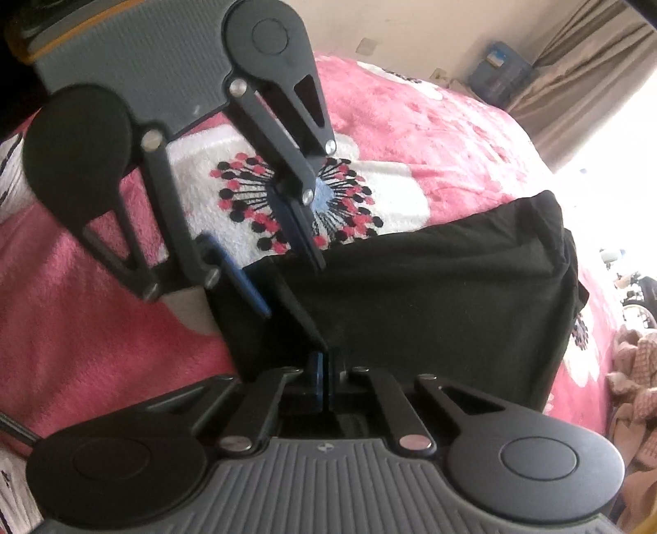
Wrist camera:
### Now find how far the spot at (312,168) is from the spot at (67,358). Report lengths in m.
0.177 m.

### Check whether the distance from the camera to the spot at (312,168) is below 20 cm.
Yes.

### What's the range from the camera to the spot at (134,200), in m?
0.183 m.

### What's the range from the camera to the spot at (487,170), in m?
0.448 m.

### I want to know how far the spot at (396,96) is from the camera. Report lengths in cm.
43.0 cm.

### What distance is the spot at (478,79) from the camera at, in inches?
52.3 in.

